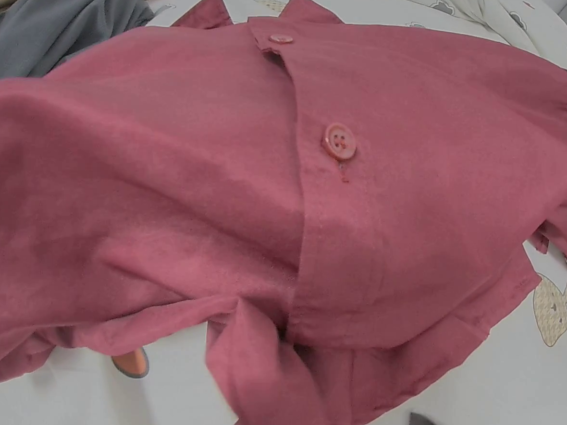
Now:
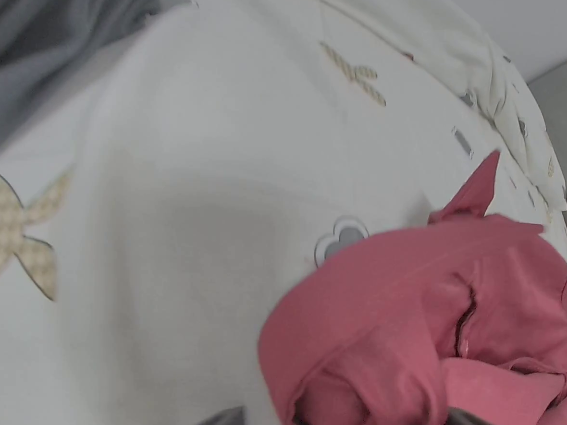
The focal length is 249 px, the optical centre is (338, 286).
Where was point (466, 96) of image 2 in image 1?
[440, 5]
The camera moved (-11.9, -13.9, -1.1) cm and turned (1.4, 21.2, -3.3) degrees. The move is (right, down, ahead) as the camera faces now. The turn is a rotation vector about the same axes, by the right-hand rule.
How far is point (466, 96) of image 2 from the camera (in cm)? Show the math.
In image 1: (440, 5)
Lens distortion: too large to triangulate
Depth by eye: about 31.9 cm
